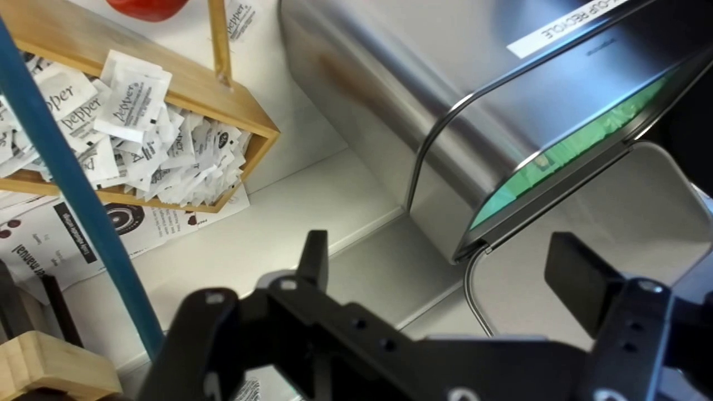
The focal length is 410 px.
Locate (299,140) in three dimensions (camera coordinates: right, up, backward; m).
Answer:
(-0.062, 0.065, -0.427)

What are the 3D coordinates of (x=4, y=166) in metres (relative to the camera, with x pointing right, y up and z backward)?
(-0.178, 0.018, -0.205)

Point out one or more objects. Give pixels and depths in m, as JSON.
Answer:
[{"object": "open lid", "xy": [607, 223], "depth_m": 0.323}]

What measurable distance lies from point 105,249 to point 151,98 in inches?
3.88

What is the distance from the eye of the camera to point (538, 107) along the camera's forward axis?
21.3 centimetres

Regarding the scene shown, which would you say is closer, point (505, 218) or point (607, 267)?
point (607, 267)

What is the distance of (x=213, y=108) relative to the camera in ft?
0.835

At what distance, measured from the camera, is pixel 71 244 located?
0.334 m

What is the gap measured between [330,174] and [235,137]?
7.77 inches

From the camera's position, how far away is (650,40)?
9.37 inches

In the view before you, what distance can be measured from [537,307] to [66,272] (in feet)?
1.261

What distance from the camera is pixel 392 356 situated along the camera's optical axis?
0.266ft

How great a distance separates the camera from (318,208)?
1.464 ft

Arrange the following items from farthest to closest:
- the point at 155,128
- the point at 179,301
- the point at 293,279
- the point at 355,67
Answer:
the point at 179,301 → the point at 355,67 → the point at 155,128 → the point at 293,279

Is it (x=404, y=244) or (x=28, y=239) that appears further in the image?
(x=404, y=244)

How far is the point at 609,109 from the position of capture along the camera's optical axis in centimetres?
21.1

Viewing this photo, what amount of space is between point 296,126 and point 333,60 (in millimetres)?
141

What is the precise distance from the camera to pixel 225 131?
0.893 ft
